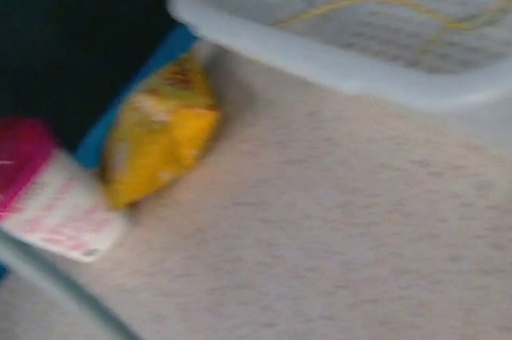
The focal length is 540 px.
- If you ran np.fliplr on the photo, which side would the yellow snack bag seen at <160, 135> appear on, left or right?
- right
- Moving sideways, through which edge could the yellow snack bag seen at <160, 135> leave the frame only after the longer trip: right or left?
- right
